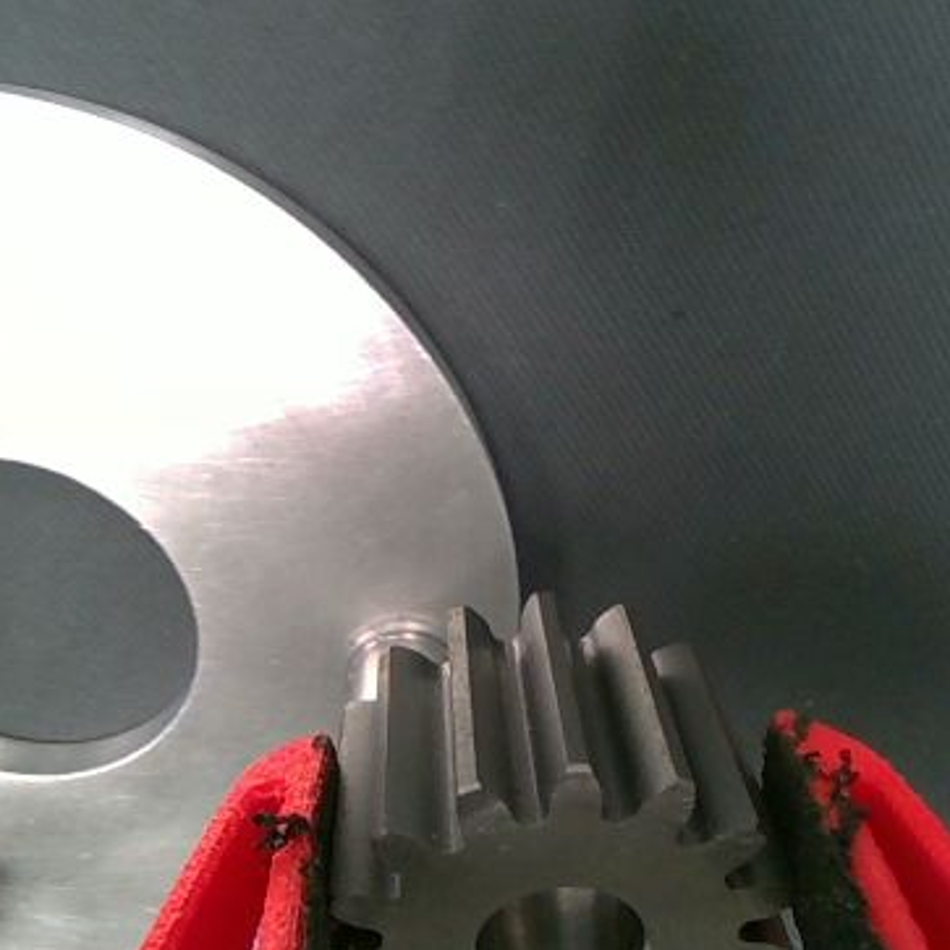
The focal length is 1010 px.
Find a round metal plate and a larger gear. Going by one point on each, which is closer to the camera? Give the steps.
Round metal plate: pixel (147, 336), depth: about 11.8 cm
Larger gear: pixel (561, 867), depth: about 8.2 cm
Comparison: 8.2 < 11.8
Closer: larger gear
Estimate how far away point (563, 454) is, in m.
0.13
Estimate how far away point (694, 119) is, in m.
0.12
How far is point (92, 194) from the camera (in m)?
0.11
